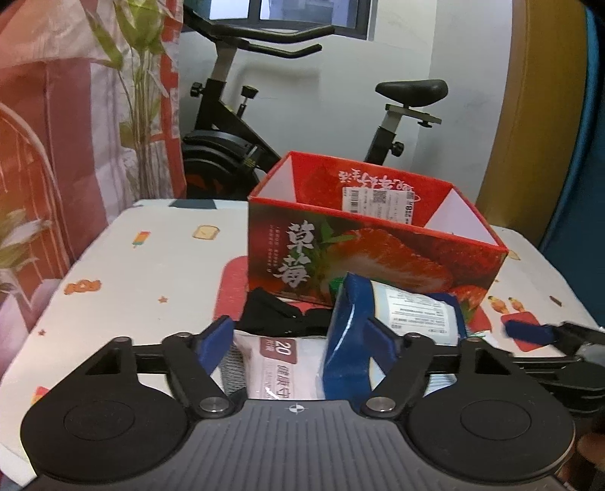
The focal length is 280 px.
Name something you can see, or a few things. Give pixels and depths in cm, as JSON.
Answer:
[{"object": "exercise bike", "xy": [242, 124], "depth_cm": 84.3}, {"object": "black cloth", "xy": [280, 313], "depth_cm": 29.7}, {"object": "red strawberry box", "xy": [363, 260], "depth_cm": 30.4}, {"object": "white label", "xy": [421, 309], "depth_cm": 23.3}, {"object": "table", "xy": [151, 272], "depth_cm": 36.7}]

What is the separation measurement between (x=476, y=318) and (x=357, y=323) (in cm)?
26.1

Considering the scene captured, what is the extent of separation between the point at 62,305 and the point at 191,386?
1.188 feet

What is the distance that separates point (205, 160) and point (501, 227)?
0.954 metres

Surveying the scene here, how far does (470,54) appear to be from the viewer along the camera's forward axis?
2.093 ft

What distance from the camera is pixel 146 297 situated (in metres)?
0.325

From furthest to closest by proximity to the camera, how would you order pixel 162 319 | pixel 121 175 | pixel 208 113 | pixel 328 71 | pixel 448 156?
pixel 328 71 → pixel 448 156 → pixel 208 113 → pixel 121 175 → pixel 162 319

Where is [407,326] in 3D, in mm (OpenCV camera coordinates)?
(92, 61, 220)

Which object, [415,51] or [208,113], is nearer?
[208,113]

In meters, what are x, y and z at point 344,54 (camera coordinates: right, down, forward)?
(0.191, -0.817, 0.935)

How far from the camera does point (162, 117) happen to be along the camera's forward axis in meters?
0.603

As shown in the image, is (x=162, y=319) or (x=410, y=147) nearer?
(x=162, y=319)

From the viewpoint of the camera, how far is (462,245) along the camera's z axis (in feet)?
0.884

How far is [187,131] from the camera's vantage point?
105.4cm

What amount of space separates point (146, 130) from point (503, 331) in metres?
0.795

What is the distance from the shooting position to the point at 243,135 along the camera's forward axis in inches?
34.08

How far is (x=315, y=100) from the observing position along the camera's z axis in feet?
3.428

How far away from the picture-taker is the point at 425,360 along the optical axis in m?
0.080
